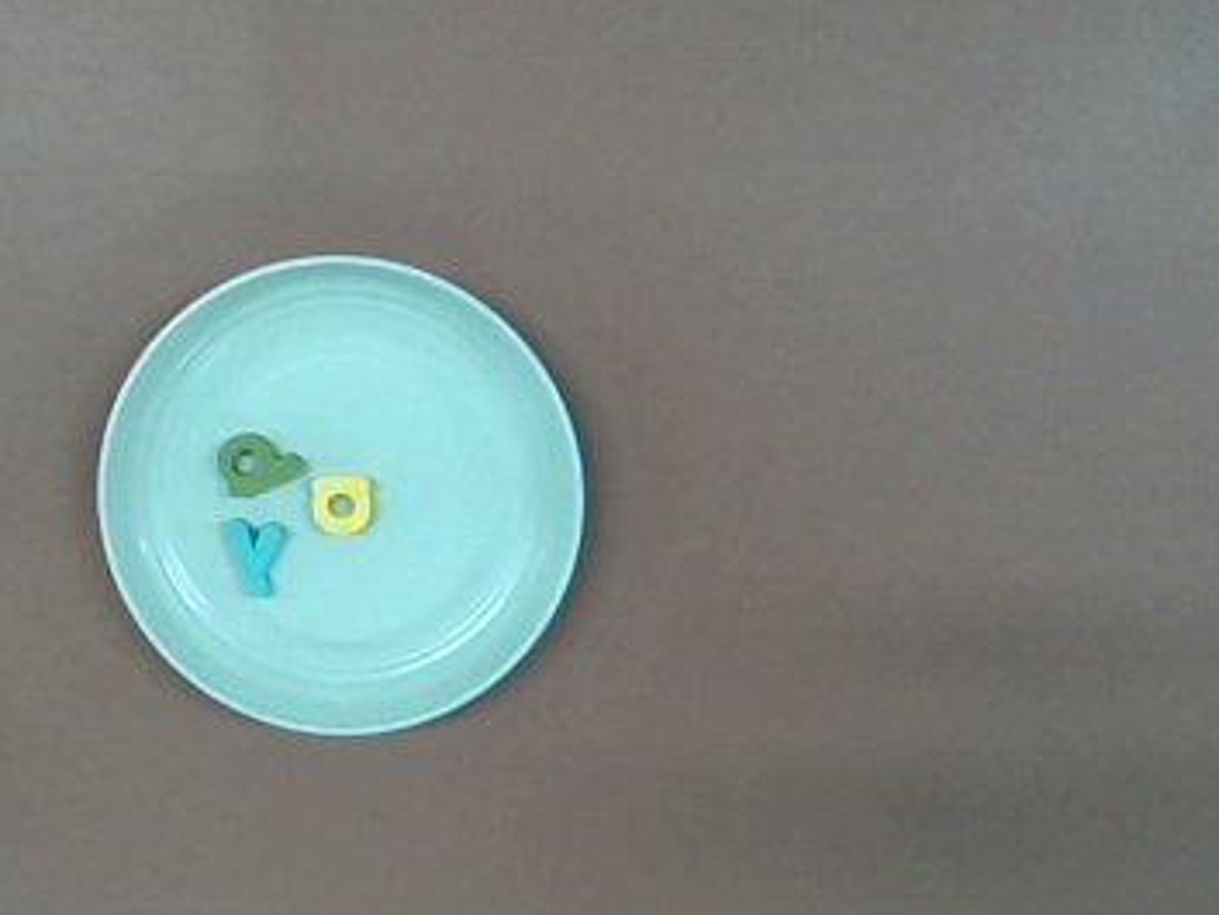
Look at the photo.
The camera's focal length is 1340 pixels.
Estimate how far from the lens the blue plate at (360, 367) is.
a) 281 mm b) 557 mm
b

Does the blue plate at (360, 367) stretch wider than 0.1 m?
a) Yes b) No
a

